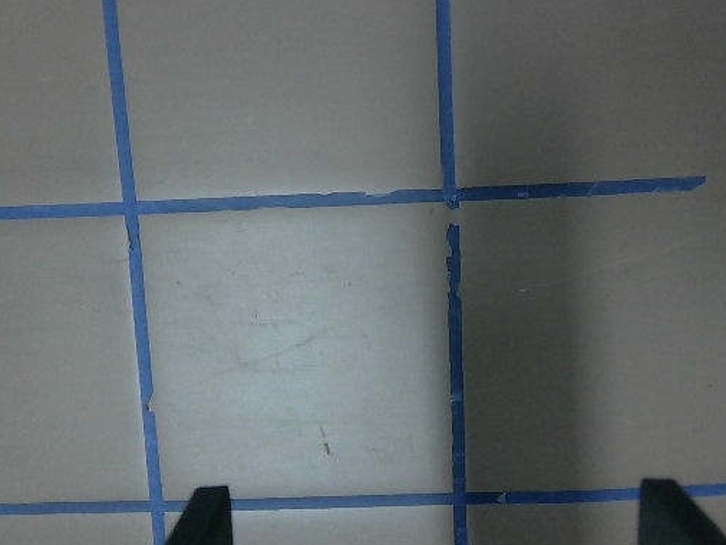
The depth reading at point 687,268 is 19.1 in.
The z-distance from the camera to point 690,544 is 4.7 in.
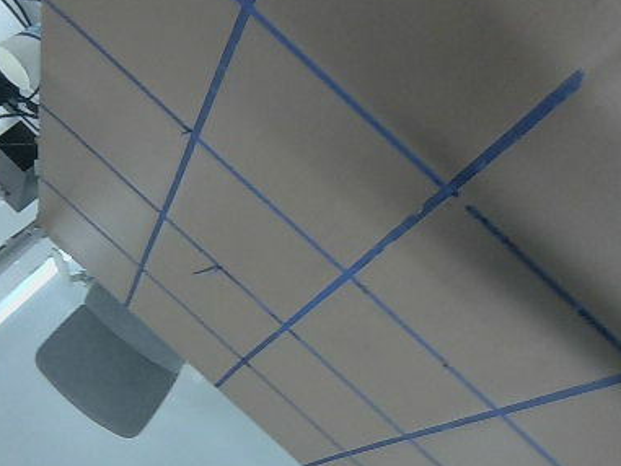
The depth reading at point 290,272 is 38.1 in.
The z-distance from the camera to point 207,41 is 29.3 in.
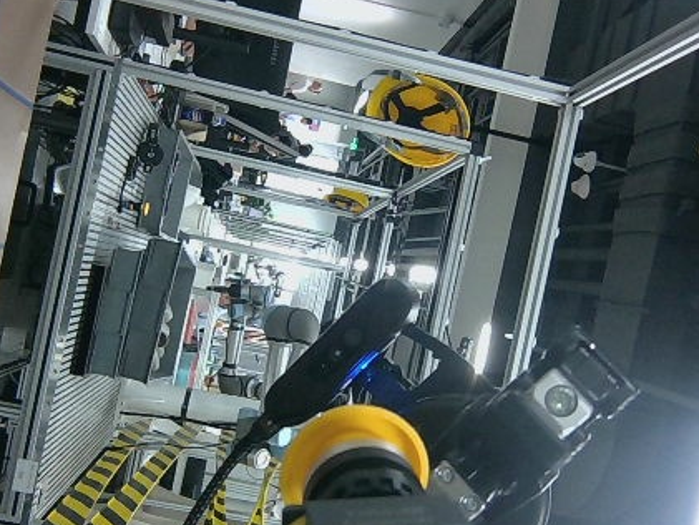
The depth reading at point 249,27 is 52.2 in.
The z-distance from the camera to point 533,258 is 55.8 in.
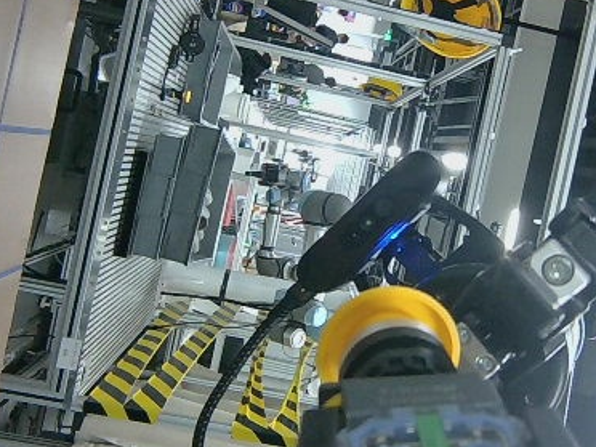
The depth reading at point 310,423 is 6.0 in.
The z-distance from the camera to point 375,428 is 5.4 in.
